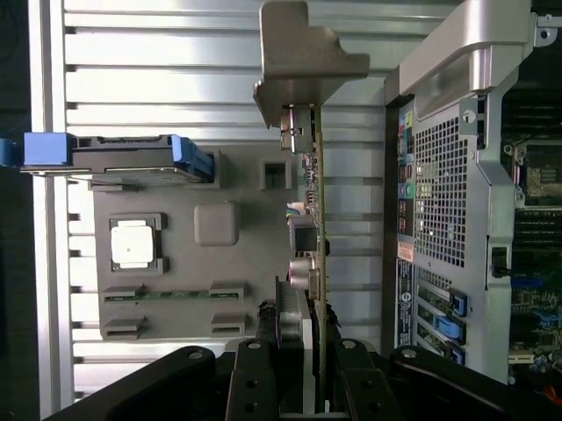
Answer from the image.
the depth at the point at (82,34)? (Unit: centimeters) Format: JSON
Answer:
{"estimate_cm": 37.0}
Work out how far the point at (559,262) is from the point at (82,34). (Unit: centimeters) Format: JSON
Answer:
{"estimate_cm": 57.7}
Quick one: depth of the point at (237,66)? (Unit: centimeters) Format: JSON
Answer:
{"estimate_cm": 37.3}
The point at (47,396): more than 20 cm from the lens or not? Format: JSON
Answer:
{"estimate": true}
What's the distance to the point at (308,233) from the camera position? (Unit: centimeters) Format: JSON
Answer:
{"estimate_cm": 13.3}
